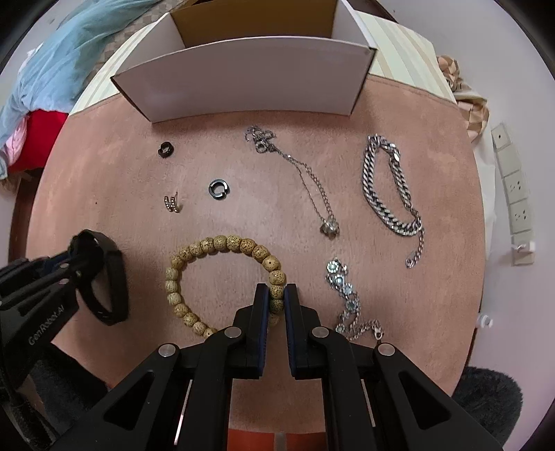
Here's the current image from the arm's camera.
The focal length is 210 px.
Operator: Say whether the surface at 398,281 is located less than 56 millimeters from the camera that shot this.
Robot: no
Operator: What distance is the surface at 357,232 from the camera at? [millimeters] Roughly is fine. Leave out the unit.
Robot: 131
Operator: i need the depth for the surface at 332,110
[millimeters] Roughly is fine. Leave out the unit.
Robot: 144
